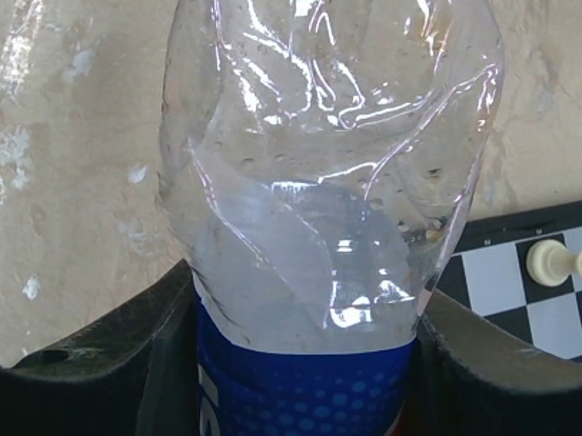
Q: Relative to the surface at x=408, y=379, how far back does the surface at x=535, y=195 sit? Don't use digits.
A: twenty-five centimetres
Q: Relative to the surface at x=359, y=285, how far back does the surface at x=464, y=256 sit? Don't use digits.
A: twenty-three centimetres
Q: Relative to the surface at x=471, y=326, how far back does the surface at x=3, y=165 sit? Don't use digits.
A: seventeen centimetres
